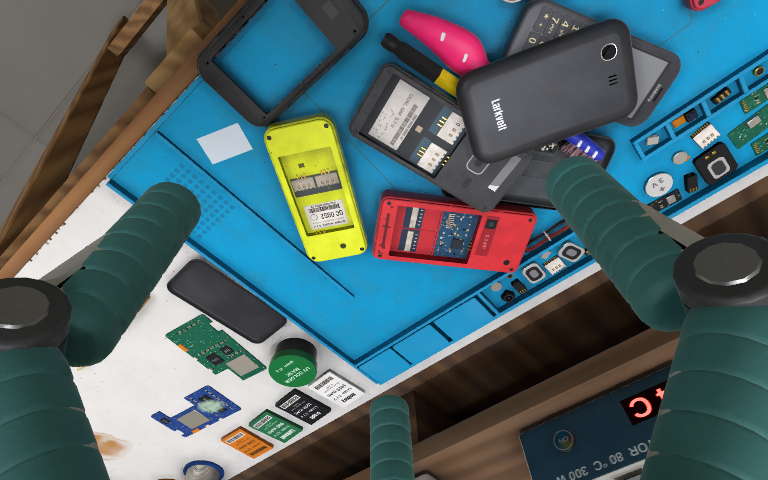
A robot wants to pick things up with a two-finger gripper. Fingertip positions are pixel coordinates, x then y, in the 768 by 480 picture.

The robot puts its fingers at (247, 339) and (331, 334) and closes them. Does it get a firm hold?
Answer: No

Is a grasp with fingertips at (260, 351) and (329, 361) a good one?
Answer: Yes

